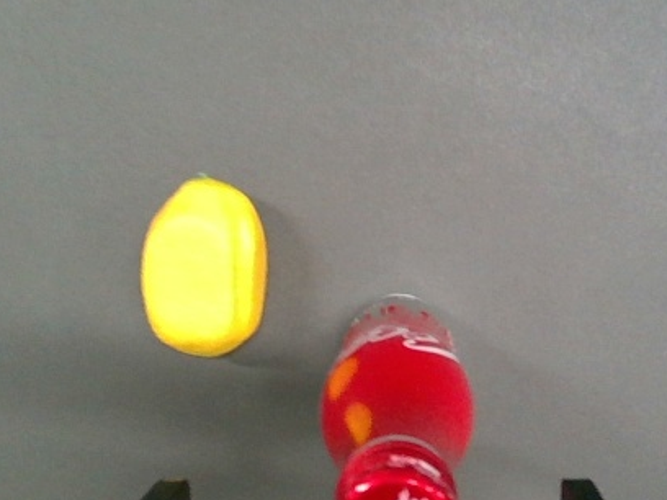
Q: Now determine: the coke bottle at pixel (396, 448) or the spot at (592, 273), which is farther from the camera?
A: The spot at (592, 273).
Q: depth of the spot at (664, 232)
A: Approx. 11.8 inches.
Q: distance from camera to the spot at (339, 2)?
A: Approx. 12.0 inches.
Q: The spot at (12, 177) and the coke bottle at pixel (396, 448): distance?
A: Approx. 10.3 inches.
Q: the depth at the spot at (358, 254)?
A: Approx. 12.3 inches.
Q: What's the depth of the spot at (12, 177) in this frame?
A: Approx. 12.7 inches.
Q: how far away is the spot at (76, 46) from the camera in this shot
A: Approx. 12.4 inches.
